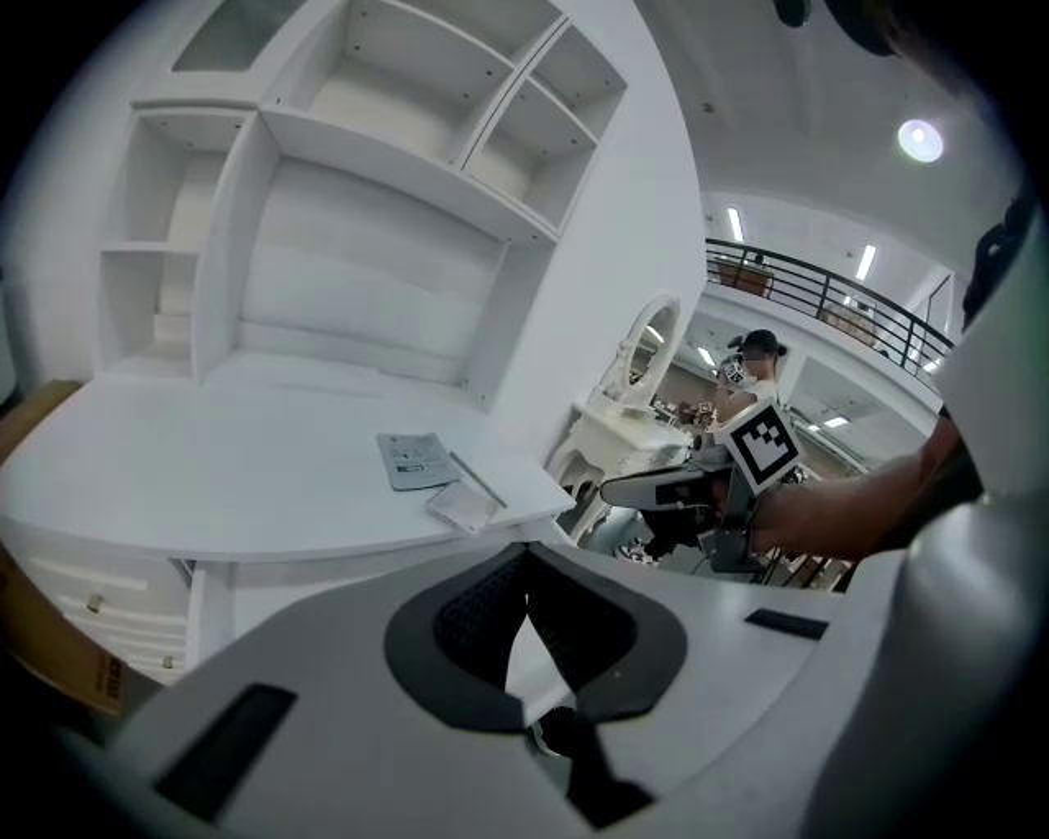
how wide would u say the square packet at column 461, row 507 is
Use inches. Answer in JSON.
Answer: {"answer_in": 3.2}
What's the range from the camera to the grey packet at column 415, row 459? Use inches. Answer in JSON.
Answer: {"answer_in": 15.5}
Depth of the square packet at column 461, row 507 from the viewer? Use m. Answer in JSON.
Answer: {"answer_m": 0.332}
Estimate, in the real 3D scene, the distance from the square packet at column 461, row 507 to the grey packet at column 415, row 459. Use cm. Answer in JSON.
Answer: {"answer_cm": 12.6}
